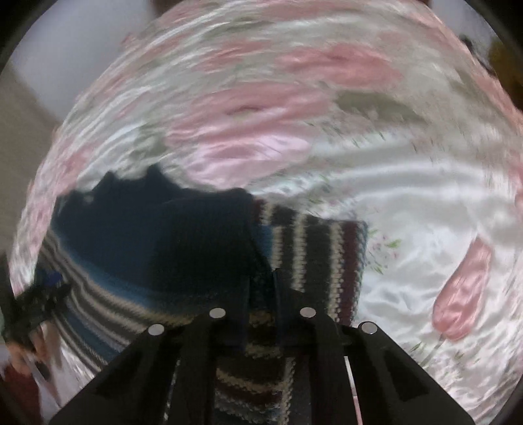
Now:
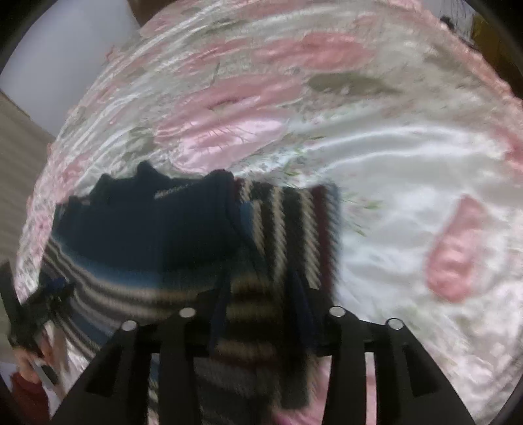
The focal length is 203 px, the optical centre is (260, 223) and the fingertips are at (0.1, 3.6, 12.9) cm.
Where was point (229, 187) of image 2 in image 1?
[249, 208]
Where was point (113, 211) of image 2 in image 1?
[118, 214]
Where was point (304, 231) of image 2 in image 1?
[329, 266]
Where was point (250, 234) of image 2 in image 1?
[268, 258]
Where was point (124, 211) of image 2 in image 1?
[130, 216]
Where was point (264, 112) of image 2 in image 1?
[288, 127]
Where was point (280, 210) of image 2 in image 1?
[301, 238]
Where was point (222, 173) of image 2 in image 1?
[243, 194]
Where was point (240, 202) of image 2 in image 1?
[260, 225]
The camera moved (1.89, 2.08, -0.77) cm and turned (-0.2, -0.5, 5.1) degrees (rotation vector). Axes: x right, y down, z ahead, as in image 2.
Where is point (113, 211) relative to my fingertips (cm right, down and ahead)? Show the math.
Same point in image 1: (118, 214)
Lens distortion: too large to triangulate
Depth by eye ≈ 22.0 cm
Right of the camera ≈ -19.8 cm
Down from the camera ≈ -1.5 cm
From the fingertips = (right, down, depth) − fingertips = (-19.8, -1.5, 22.0) − (0.1, 3.6, 12.9) = (-19.9, -5.1, 9.1) cm
Between the fingers? no
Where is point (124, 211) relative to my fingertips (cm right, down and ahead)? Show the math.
Same point in image 1: (130, 216)
Lens distortion: too large to triangulate
Depth by eye ≈ 21.4 cm
Right of the camera ≈ -17.3 cm
Down from the camera ≈ -1.5 cm
From the fingertips = (right, down, depth) − fingertips = (-17.3, -1.5, 21.4) − (0.1, 3.6, 12.9) = (-17.4, -5.1, 8.5) cm
Between the fingers? no
